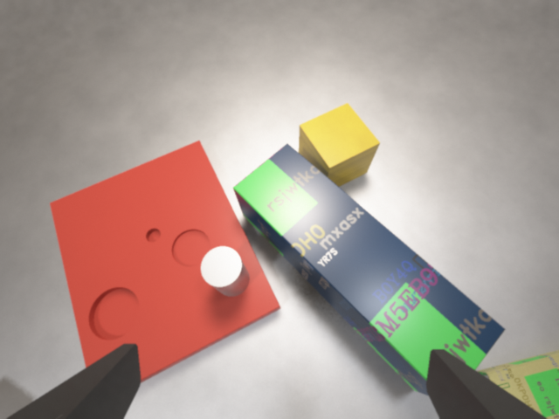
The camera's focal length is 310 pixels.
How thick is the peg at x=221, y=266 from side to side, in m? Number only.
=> 0.03
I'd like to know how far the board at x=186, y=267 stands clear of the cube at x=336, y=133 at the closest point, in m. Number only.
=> 0.08
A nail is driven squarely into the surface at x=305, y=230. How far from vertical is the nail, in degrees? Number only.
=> 0
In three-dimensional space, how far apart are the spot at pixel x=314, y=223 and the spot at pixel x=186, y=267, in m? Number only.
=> 0.11
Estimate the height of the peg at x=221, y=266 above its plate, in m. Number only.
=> 0.05
